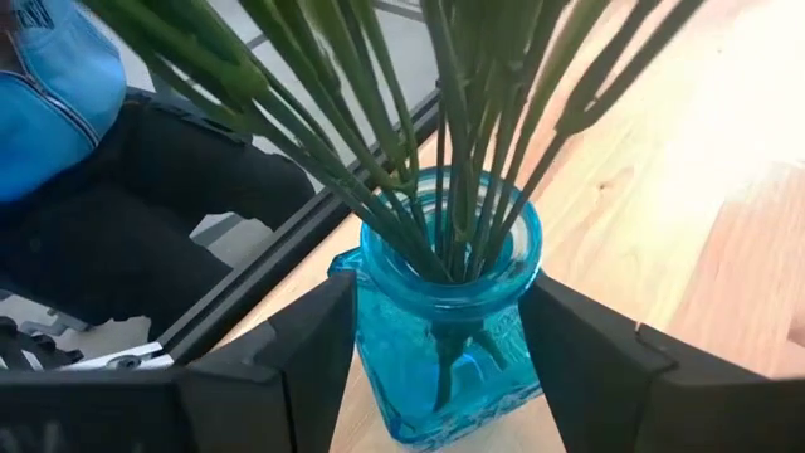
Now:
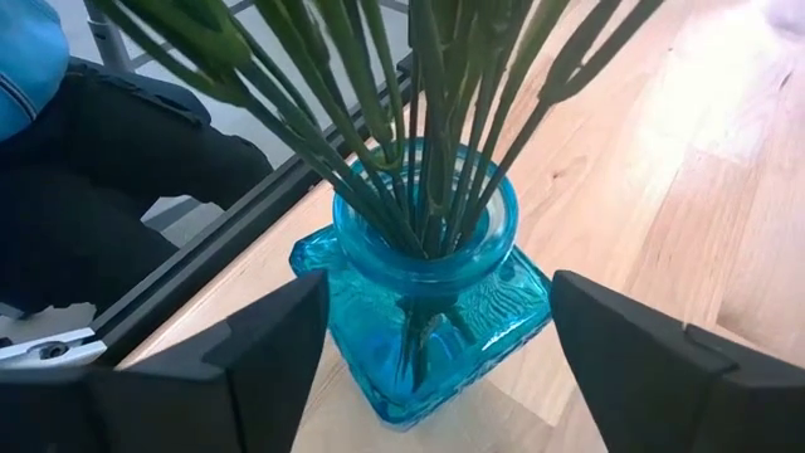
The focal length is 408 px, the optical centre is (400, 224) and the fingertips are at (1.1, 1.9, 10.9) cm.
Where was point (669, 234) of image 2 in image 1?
[728, 245]
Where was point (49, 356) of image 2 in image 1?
[126, 368]
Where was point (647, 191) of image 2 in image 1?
[701, 201]
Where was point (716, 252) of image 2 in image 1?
[783, 262]
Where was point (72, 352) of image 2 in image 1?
[145, 365]
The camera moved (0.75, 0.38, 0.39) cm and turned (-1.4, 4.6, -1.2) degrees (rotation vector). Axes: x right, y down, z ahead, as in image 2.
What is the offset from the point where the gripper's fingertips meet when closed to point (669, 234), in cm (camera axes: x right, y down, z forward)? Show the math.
In image 1: (728, 245)
Lens distortion: small
With the camera's turn undone = (728, 245) rotated by (1.4, -4.6, 1.2) degrees = (677, 240)
Disparity in x = 677 - 669 = 8 px, too small to triangulate
Depth by eye ≈ 24.4 cm
Right of the camera ≈ 16.3 cm
Down from the camera ≈ 0.6 cm
From the fingertips = (right, down, depth) - fingertips = (16.3, 0.6, 24.4) - (1.1, 1.9, 10.9) = (15.2, -1.3, 13.5) cm
Between the fingers? no
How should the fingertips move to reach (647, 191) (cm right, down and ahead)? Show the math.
In image 1: (701, 201)
Lens distortion: small
With the camera's turn undone = (701, 201) rotated by (1.4, -4.6, 1.2) degrees = (654, 198)
Disparity in x = 654 - 647 = 7 px, too small to triangulate
Depth by eye ≈ 26.4 cm
Right of the camera = (x - centre x) × depth / focal length = (647 - 400) × 26.4 / 408 = 16.0 cm
Down from the camera = (y - centre y) × depth / focal length = (191 - 224) × 26.4 / 408 = -2.1 cm
From the fingertips = (right, down, depth) - fingertips = (16.0, -2.1, 26.4) - (1.1, 1.9, 10.9) = (14.9, -4.0, 15.5) cm
Between the fingers? no
